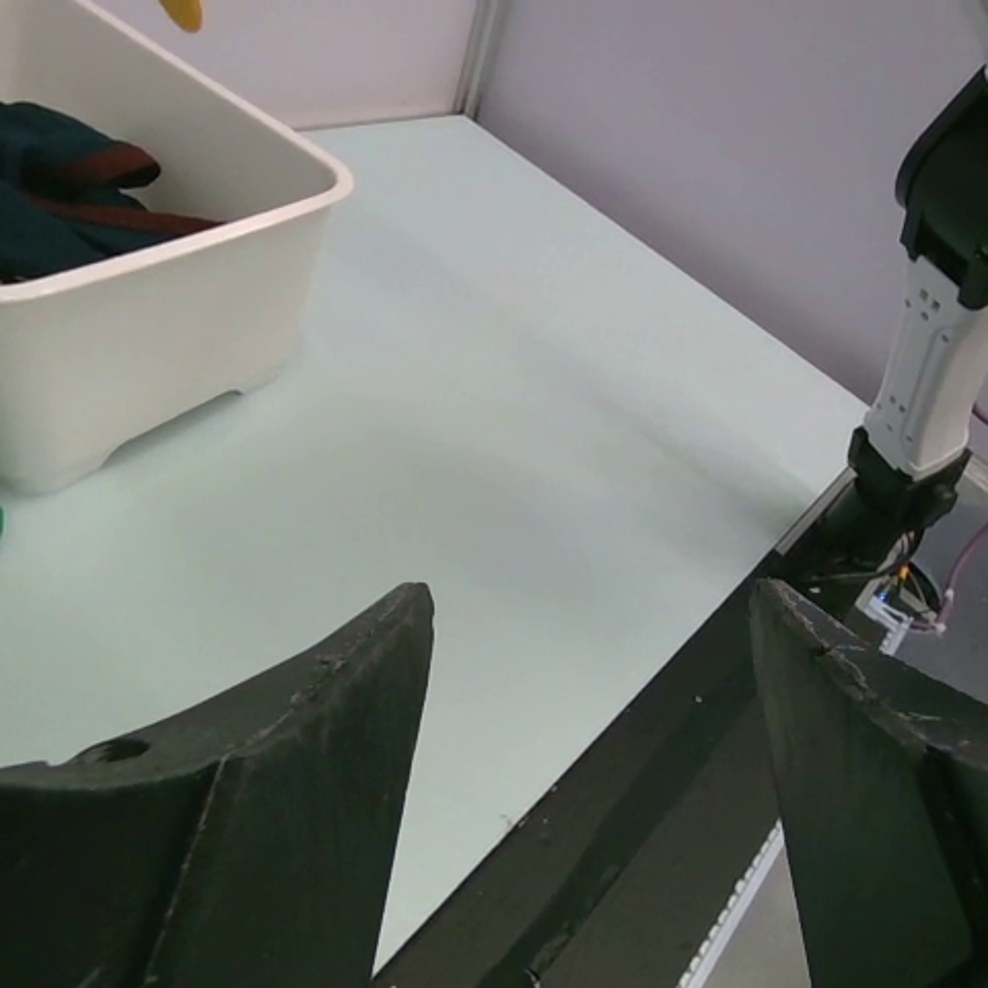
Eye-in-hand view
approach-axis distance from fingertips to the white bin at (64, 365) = 24.5 cm
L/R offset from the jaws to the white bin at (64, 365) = Left 28.3 cm
